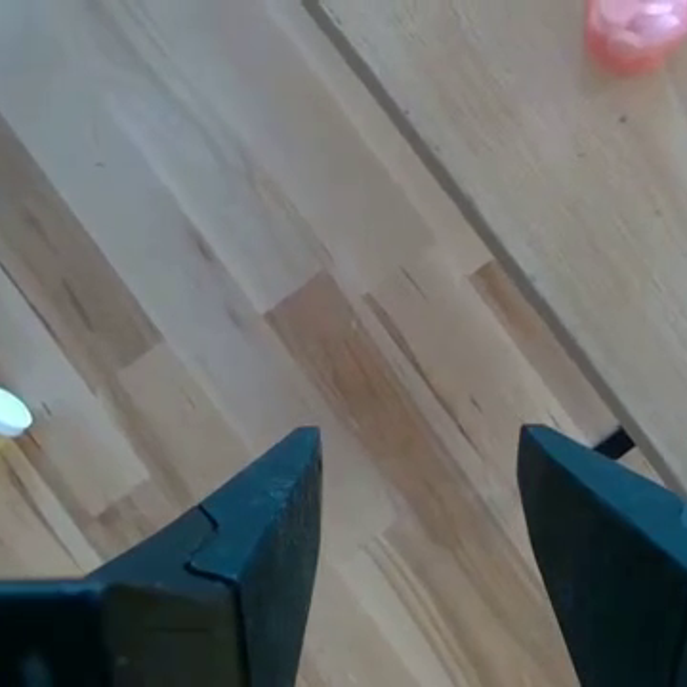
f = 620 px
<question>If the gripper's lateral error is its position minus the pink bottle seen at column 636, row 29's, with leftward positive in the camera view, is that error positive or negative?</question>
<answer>positive</answer>
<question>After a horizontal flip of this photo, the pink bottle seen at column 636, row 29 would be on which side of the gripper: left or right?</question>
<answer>left</answer>
